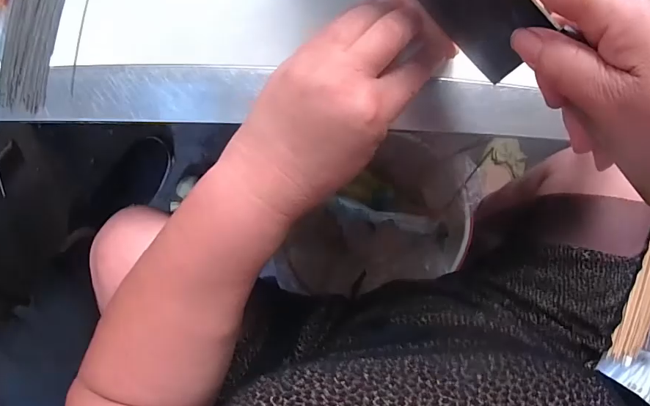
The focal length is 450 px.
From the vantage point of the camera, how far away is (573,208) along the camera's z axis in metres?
0.415

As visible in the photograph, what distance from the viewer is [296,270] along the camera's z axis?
56.2 centimetres

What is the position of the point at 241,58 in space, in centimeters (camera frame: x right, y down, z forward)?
(-5.7, -9.2, 28.0)

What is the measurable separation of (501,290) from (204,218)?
0.333 m

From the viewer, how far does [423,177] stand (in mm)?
652

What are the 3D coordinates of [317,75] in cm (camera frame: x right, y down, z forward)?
(-0.5, -6.6, 22.9)

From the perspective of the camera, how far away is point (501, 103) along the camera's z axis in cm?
29.6

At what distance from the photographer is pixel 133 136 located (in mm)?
787

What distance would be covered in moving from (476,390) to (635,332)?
25.03 inches

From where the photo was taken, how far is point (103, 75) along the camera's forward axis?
0.910 ft

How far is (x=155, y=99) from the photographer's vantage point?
0.280 m

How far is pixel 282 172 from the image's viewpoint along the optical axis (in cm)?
24.3

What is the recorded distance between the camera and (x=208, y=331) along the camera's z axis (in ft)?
0.866

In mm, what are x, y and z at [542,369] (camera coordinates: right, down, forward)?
(121, 100, 227)
